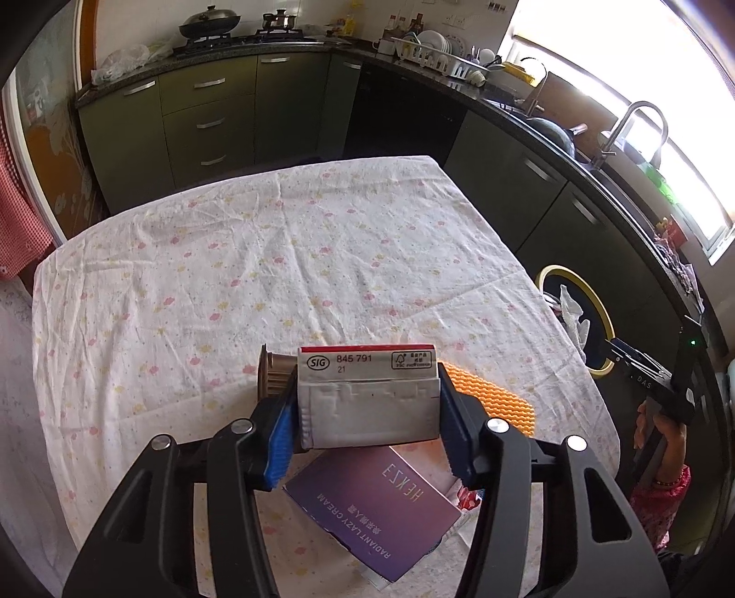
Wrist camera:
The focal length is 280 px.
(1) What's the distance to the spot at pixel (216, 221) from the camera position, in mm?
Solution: 275 mm
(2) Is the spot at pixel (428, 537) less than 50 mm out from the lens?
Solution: No
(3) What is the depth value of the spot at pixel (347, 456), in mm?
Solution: 122 mm
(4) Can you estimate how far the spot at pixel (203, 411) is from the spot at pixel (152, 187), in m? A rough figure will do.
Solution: 1.46 m
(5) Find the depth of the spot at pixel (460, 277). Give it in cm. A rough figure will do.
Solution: 31 cm
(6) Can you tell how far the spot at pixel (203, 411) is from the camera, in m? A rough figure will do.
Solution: 0.18 m
